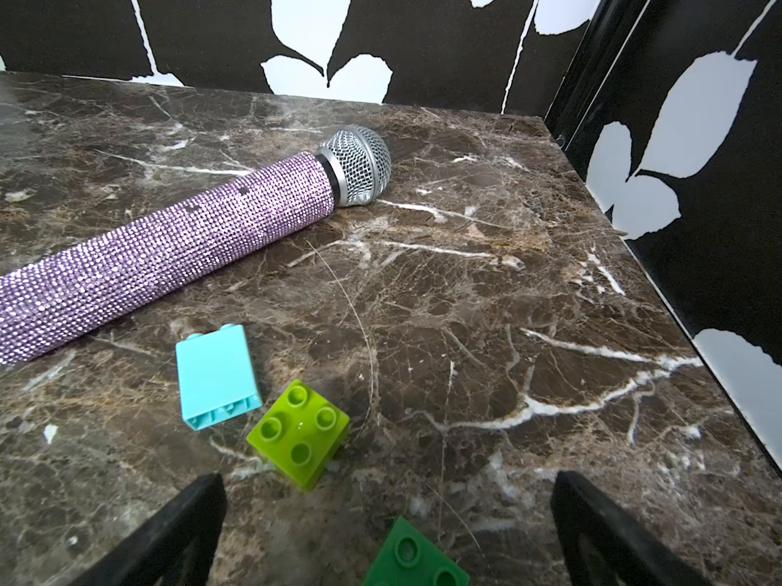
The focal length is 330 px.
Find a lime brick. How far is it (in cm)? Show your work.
Position in the image: (299, 434)
Edge pixels: (270, 408), (332, 458)
Size in the image = √((332 - 270)² + (458 - 408)²) = 80 px
Physical size ≈ 3.4 cm
Distance = focal length · physical size / size in the image = 330 · 3.4 / 80 = 14.0 cm
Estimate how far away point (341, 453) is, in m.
0.16
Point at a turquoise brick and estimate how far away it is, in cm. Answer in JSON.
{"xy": [218, 380], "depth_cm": 15.5}
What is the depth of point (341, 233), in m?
0.24
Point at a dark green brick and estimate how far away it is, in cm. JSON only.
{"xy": [413, 558], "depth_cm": 12.2}
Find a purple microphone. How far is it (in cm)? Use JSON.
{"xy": [146, 263], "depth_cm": 16.8}
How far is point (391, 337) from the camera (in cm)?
19.7
